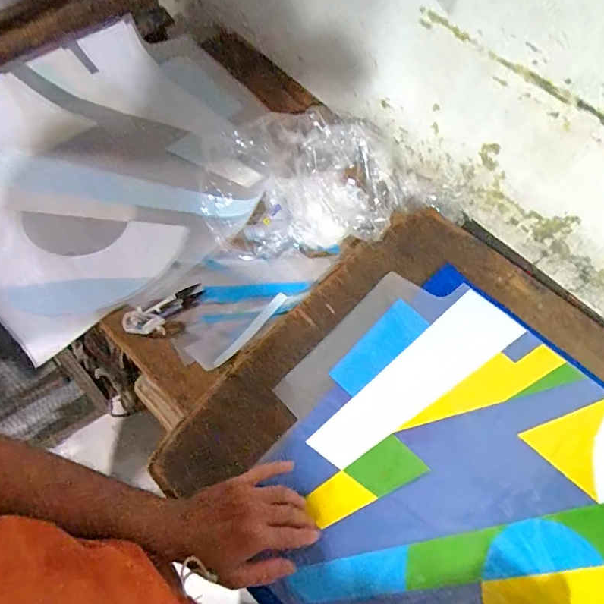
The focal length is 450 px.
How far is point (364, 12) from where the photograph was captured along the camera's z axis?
0.780 meters

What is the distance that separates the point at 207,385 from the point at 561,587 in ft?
1.633

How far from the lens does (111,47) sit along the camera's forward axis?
0.842 m

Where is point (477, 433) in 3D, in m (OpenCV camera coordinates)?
(0.237, 0.178, 0.624)

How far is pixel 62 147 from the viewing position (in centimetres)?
76.5

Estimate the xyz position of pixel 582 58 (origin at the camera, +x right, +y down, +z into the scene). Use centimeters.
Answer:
(34.4, -30.1, 56.1)

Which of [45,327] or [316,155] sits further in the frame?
[316,155]

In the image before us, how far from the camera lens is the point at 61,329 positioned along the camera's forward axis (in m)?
0.653

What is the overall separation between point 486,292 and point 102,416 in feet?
3.512

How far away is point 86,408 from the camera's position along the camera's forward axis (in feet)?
4.150

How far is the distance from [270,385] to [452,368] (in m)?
0.263

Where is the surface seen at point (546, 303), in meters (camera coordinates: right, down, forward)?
(0.389, 0.001, 0.732)

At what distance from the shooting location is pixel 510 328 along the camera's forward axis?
2.288 feet

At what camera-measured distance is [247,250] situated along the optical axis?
73.9 centimetres

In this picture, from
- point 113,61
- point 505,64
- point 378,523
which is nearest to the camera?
point 378,523

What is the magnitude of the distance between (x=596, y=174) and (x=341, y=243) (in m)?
0.383

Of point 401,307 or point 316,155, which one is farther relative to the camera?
point 316,155

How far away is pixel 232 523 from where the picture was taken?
1.551 ft

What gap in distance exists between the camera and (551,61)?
589 mm

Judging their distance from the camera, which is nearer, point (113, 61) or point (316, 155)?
point (316, 155)

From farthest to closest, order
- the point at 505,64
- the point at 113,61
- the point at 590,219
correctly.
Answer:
the point at 113,61 > the point at 590,219 > the point at 505,64

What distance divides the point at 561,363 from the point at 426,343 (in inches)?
7.93

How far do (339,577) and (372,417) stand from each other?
0.624 feet
